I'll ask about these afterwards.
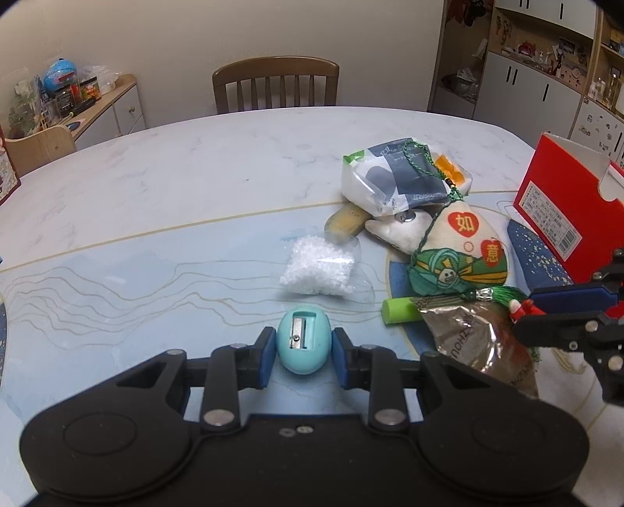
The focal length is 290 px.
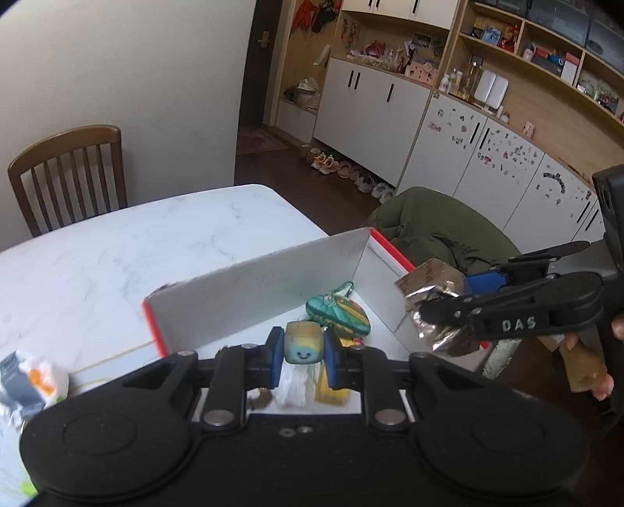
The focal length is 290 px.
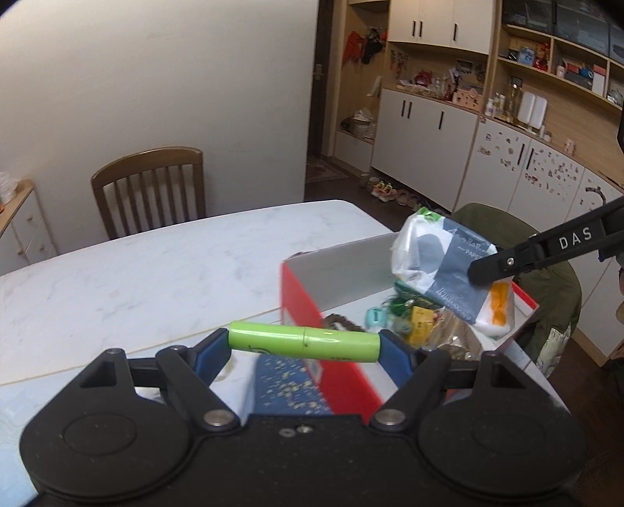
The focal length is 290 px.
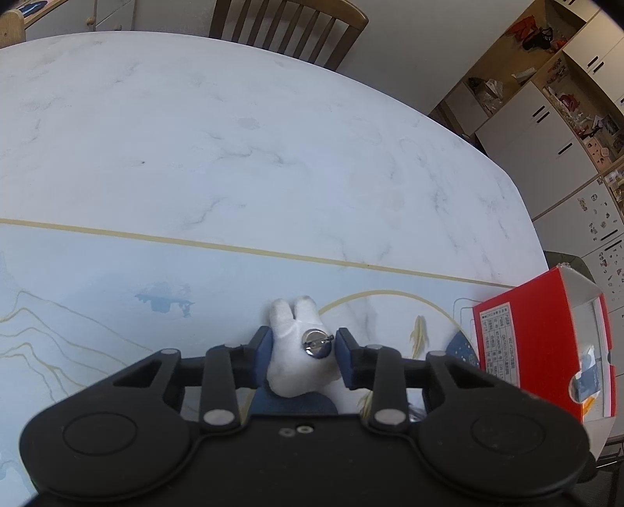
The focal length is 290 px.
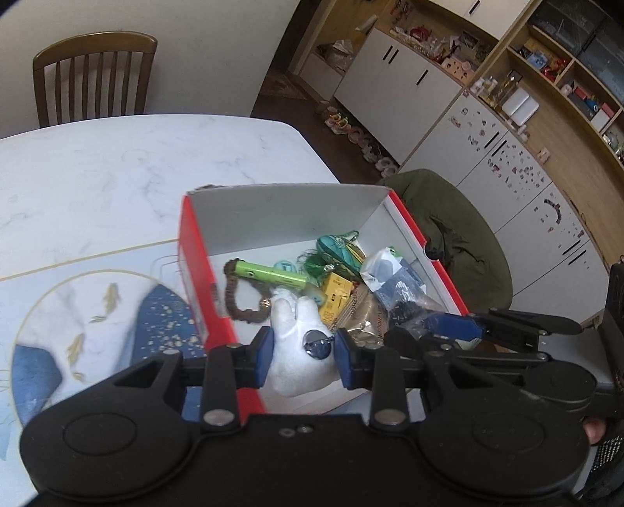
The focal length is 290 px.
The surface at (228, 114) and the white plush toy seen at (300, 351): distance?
137.2cm

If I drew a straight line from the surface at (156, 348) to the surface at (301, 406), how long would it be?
16.1cm

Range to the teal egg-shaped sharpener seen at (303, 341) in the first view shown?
15.1cm

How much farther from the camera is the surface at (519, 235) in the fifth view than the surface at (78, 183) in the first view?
108.5cm

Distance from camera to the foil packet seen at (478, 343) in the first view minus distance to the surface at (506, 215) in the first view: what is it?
-14.2cm

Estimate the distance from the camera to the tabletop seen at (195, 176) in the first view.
31.3cm

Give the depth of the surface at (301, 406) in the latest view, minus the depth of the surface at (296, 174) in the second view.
-199.5cm

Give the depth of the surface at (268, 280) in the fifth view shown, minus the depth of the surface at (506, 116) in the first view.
-139.5cm

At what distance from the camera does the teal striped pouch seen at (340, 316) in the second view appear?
32.9cm

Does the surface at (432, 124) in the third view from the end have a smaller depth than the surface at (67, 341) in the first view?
no

